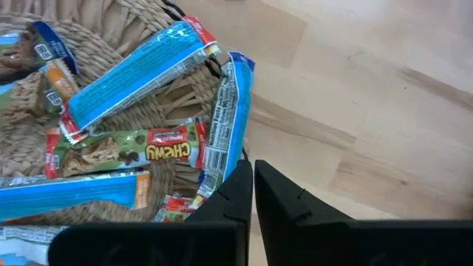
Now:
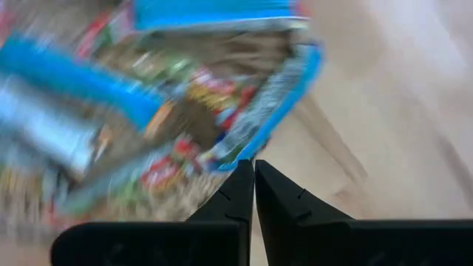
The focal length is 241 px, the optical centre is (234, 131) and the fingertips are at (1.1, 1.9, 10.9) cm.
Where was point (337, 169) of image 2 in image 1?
[326, 148]
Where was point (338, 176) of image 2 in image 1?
[329, 154]
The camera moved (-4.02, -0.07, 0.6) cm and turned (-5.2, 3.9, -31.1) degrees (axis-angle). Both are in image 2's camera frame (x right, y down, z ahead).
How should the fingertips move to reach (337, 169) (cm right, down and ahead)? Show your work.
Match in image 1: (326, 148)
Lens distortion: small
With the camera's turn undone = (326, 148) rotated by (5.2, -3.9, 31.1) degrees = (292, 166)
Shift in x = 292 − 337 = -45 px
Pixels from centre = 292 − 234 = 58 px
Depth = (focal length × move right − pixels from centre × move ahead) ÷ shift = (241 × (-4.02) − 58 × 0.6) ÷ (-45) = (-968.82 − 34.8) ÷ (-45) = -1003.62 ÷ (-45) = 22.3 cm
Right of the camera = (x − centre x) × depth ÷ focal length = (337 − 234) × 22.3 ÷ 241 = 9.5 cm
Down from the camera = (y − centre y) × depth ÷ focal length = (169 − 131) × 22.3 ÷ 241 = 3.5 cm
Offset = (right, down, depth) − fingertips = (9.5, 3.5, 22.3) − (1.1, 1.9, 10.9) = (8.4, 1.6, 11.4) cm
Is that point where the fingertips would close? no
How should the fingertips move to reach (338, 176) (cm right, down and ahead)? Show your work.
Match in image 1: (329, 154)
Lens distortion: small
With the camera's turn undone = (329, 154) rotated by (5.2, -3.9, 31.1) degrees = (291, 173)
Shift in x = 291 − 338 = -47 px
Pixels from centre = 291 − 234 = 57 px
Depth = (focal length × move right − pixels from centre × move ahead) ÷ shift = (241 × (-4.02) − 57 × 0.6) ÷ (-47) = (-968.82 − 34.2) ÷ (-47) = -1003.02 ÷ (-47) = 21.3 cm
Right of the camera = (x − centre x) × depth ÷ focal length = (338 − 234) × 21.3 ÷ 241 = 9.2 cm
Down from the camera = (y − centre y) × depth ÷ focal length = (176 − 131) × 21.3 ÷ 241 = 4.0 cm
Offset = (right, down, depth) − fingertips = (9.2, 4.0, 21.3) − (1.1, 1.9, 10.9) = (8.1, 2.1, 10.4) cm
Is that point where the fingertips would close? no
